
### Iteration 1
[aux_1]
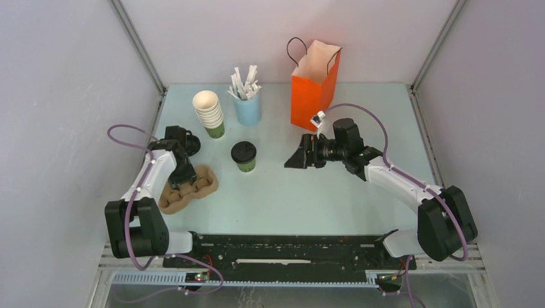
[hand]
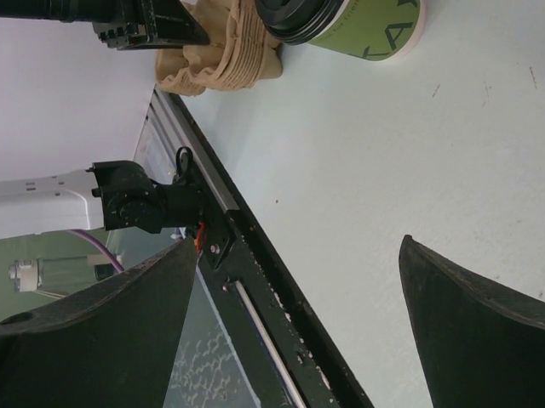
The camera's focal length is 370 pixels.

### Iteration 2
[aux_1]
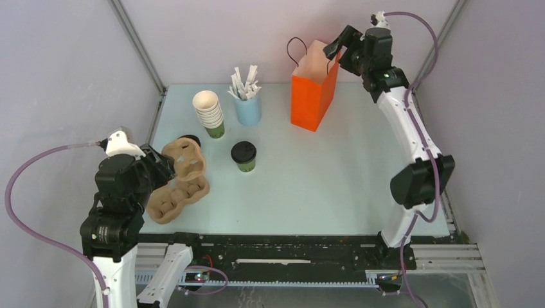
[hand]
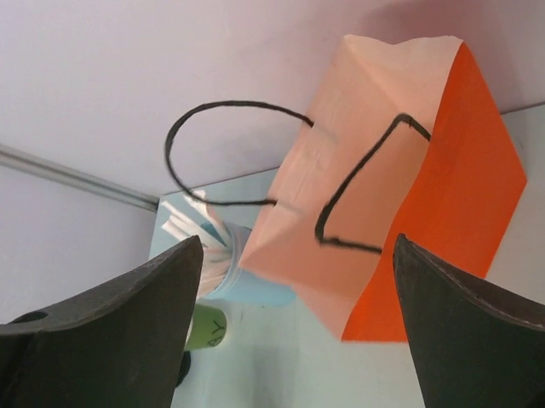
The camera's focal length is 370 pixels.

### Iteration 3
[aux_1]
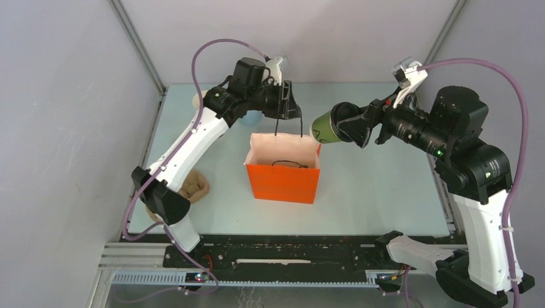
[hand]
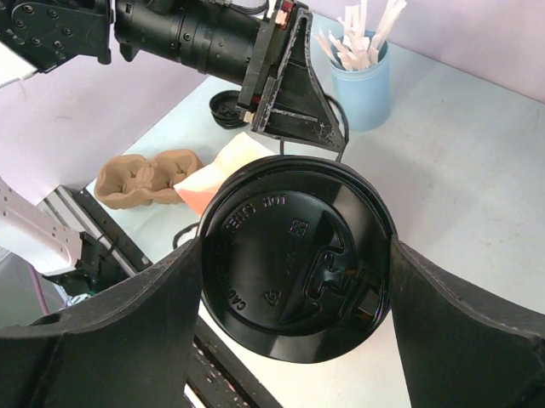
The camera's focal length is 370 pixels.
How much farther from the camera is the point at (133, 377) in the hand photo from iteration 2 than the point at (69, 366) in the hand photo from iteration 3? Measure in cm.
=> 3.2
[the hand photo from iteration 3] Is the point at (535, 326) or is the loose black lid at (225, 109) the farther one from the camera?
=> loose black lid at (225, 109)
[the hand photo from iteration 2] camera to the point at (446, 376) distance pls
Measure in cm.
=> 9.4
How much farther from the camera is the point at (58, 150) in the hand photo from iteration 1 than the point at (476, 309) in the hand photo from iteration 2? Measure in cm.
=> 66.7
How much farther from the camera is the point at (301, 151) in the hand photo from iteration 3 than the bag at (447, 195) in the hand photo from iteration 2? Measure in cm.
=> 44.8
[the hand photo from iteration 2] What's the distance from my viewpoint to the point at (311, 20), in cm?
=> 35.8
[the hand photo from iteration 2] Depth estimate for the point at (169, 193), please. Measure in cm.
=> 89.4
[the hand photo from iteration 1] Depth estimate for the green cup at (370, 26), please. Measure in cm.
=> 25.0
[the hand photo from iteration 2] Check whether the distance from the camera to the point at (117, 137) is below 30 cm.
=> No.
